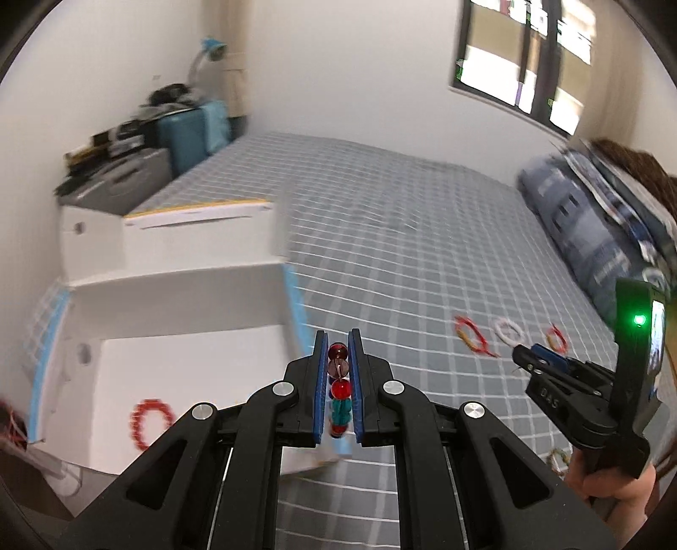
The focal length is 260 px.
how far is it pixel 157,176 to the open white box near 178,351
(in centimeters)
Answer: around 78.9 centimeters
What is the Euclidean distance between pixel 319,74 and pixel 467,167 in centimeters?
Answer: around 83.7 centimeters
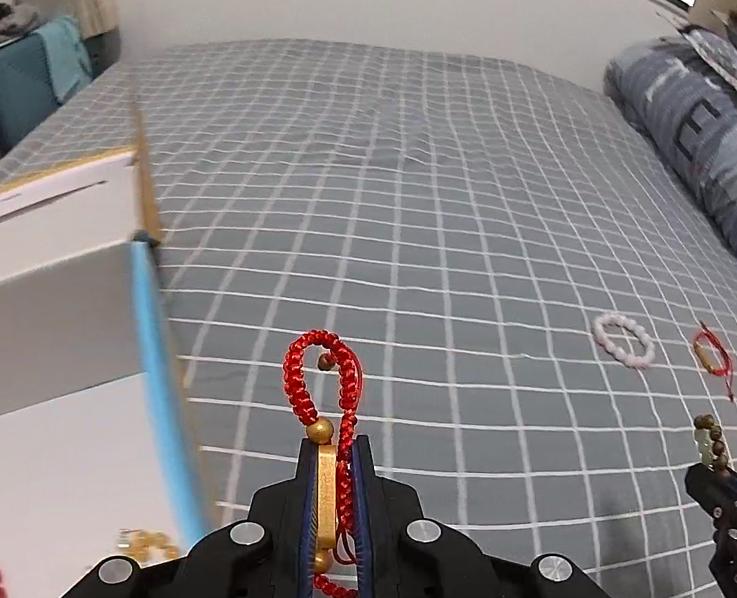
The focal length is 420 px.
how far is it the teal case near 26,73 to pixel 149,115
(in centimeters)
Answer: around 40.8 centimeters
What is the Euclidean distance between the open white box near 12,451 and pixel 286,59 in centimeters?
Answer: around 98.6 centimeters
